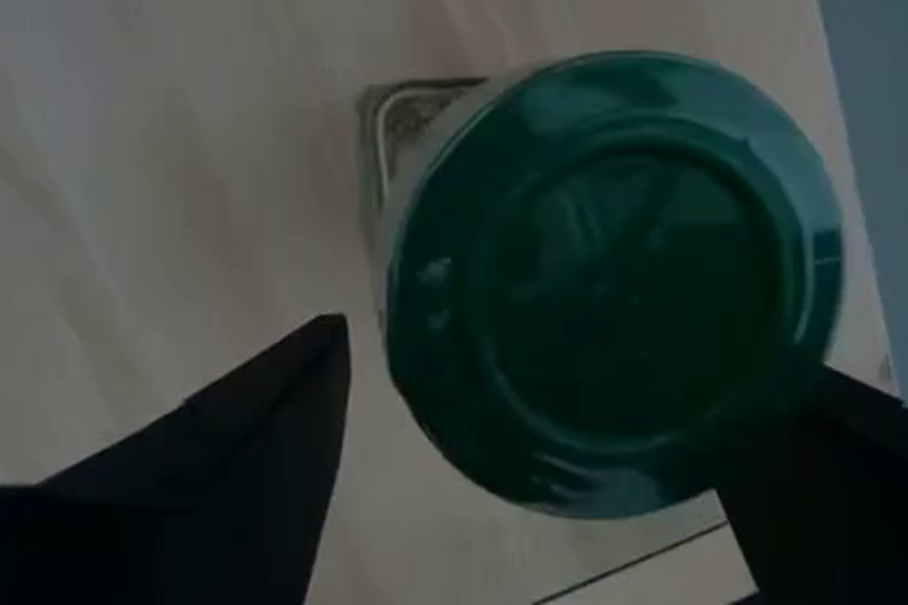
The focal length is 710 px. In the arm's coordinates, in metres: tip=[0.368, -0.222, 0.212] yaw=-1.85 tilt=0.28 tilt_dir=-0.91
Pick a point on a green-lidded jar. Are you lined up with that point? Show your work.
Green-lidded jar: pixel (605, 282)
Where the gripper would land: (516, 338)
Error right in the picture ~ -0.002 m
Error up in the picture ~ 0.018 m
Picture right, in the arm's axes = (cos(yaw), sin(yaw)) = (cos(-1.85), sin(-1.85)) = (-0.276, -0.961)
Picture up, in the arm's axes = (-sin(yaw), cos(yaw)) = (0.961, -0.276)
Move = error right * picture right + error up * picture up = -0.002 * (-0.276, -0.961) + 0.018 * (0.961, -0.276) = (0.018, -0.003) m
New position = tip + move = (0.368, -0.222) + (0.018, -0.003) = (0.386, -0.225) m
Distance to move = sqrt(0.018**2 + (-0.003)**2) = 0.018 m
Lined up (within 0.02 m)? 0.018 < 0.02, so yes
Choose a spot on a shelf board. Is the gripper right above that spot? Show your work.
Shelf board: pixel (55, 85)
Where the gripper would land: (516, 338)
Error right in the picture ~ -0.086 m
Error up in the picture ~ 0.041 m
Picture right, in the arm's axes = (cos(yaw), sin(yaw)) = (cos(-1.85), sin(-1.85)) = (-0.276, -0.961)
Picture up, in the arm's axes = (-sin(yaw), cos(yaw)) = (0.961, -0.276)
Move = error right * picture right + error up * picture up = -0.086 * (-0.276, -0.961) + 0.041 * (0.961, -0.276) = (0.063, 0.071) m
New position = tip + move = (0.368, -0.222) + (0.063, 0.071) = (0.431, -0.151) m
Distance to move = sqrt(0.063**2 + 0.071**2) = 0.095 m
Lined up (within 0.02 m)? 0.095 >= 0.02, so no
